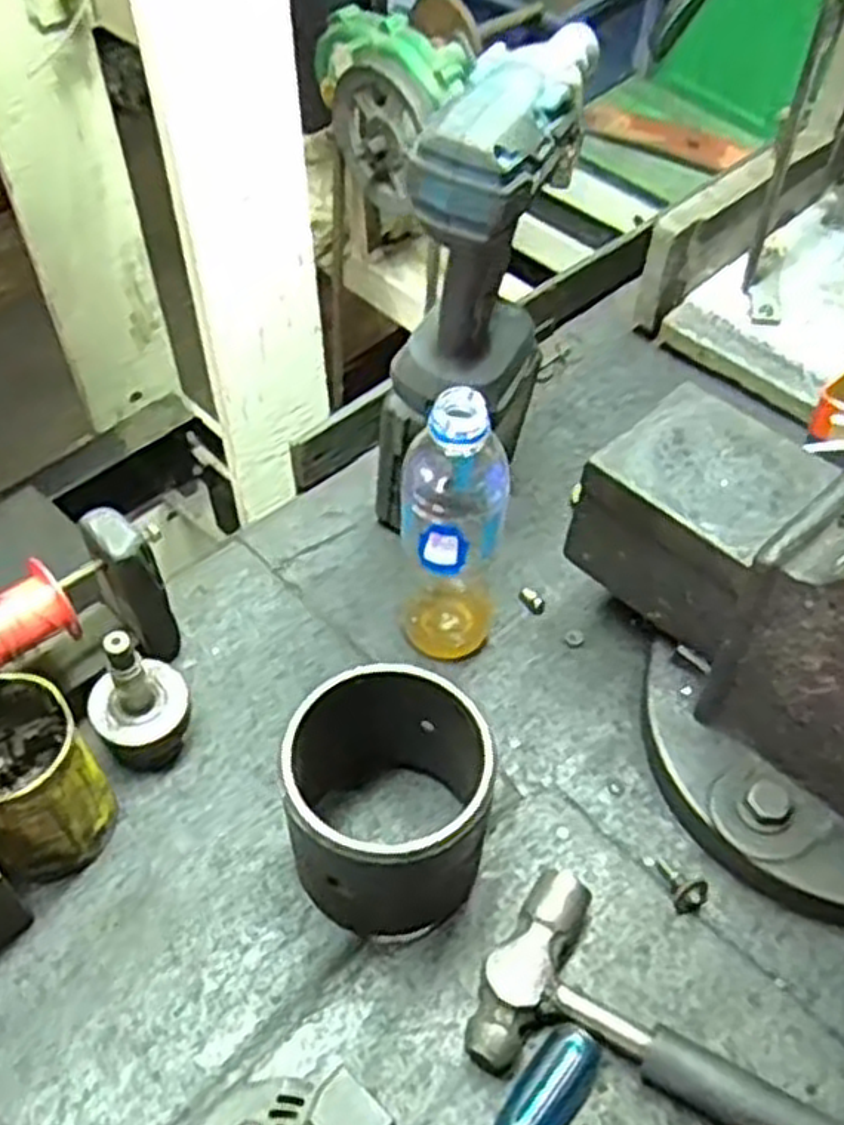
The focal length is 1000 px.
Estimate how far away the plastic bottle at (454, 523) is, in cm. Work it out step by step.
Edges: (466, 386), (441, 663)
True size ≈ 17.1 cm
Size in the image = √((466 − 441)² + (663 − 386)²) = 278 px
Distance = focal length × true size / size in the image = 1000 × 17.1 / 278 = 61.5 cm
